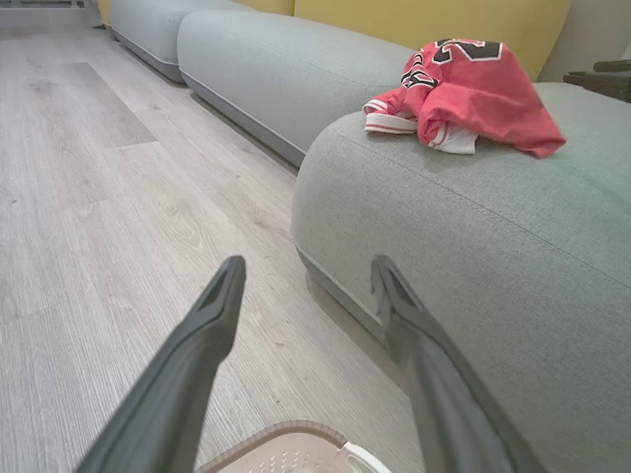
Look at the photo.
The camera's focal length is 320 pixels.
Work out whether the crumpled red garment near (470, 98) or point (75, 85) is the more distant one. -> point (75, 85)
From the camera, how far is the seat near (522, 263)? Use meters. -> 0.325
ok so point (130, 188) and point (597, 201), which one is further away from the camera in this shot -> point (130, 188)
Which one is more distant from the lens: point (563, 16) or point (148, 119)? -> point (148, 119)
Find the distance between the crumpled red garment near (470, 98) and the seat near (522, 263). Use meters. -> 0.197
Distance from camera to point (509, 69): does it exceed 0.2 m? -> yes
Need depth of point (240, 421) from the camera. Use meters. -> 0.471
